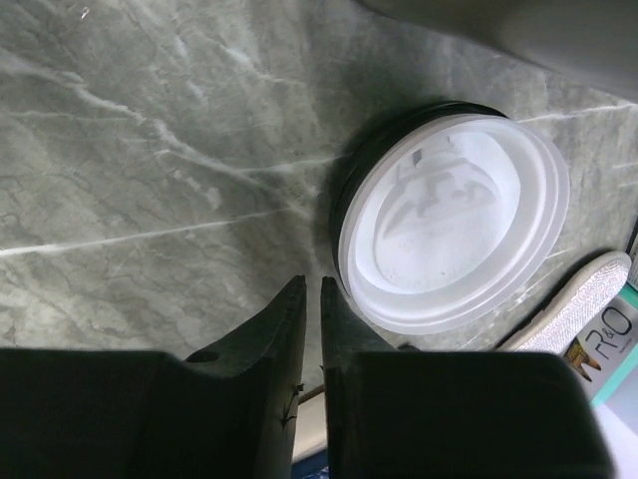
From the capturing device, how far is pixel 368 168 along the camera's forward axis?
0.484 feet

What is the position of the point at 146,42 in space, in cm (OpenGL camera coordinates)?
(-5.0, 5.4, -10.8)

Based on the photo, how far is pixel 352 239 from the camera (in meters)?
0.159

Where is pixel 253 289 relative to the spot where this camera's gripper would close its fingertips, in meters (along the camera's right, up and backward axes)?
(-0.028, -0.006, -0.033)

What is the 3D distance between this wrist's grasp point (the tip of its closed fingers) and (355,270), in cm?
3.1

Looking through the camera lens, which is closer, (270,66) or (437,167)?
(270,66)

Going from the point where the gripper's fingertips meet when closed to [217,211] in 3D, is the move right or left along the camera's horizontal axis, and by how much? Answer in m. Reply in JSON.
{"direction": "left", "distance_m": 0.036}

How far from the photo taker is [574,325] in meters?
0.335

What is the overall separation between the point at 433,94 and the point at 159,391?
150 millimetres

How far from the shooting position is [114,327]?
162 mm

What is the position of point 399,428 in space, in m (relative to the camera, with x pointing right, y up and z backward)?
(0.006, -0.016, -0.032)

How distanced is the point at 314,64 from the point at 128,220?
84mm

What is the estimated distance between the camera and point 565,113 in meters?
0.196

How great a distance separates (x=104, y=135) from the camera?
11.7 cm

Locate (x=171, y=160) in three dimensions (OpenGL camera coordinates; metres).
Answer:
(-0.051, 0.026, -0.130)

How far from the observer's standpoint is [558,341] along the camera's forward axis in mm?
342

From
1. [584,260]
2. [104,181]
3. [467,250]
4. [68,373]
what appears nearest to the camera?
[68,373]

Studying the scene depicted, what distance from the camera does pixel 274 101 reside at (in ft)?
0.435

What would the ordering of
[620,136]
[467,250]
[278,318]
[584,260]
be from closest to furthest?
[278,318] < [467,250] < [620,136] < [584,260]

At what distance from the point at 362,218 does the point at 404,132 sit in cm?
3.7

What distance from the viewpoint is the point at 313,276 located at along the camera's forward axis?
0.634 feet

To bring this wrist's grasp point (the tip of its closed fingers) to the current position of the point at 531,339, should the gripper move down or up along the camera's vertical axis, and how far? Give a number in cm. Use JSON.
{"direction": "down", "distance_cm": 6.6}

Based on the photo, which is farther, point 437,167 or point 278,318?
point 437,167

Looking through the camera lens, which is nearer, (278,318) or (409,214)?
(278,318)

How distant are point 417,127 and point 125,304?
0.135 metres

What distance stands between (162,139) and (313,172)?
0.057m
